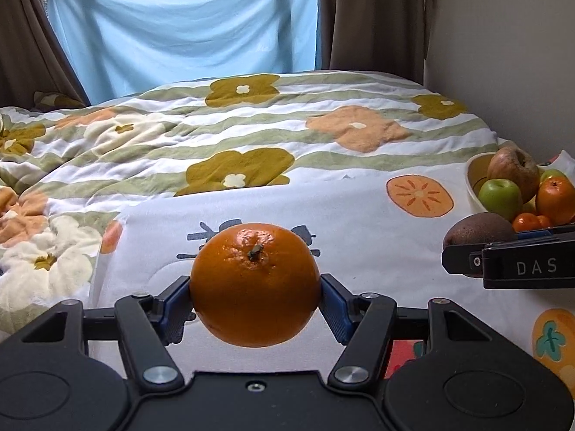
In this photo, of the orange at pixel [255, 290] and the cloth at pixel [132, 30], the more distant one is the cloth.
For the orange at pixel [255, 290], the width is 54 millimeters.
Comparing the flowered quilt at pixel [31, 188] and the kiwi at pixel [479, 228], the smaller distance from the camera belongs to the kiwi.
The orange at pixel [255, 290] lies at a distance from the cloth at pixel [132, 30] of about 1584 millimeters.
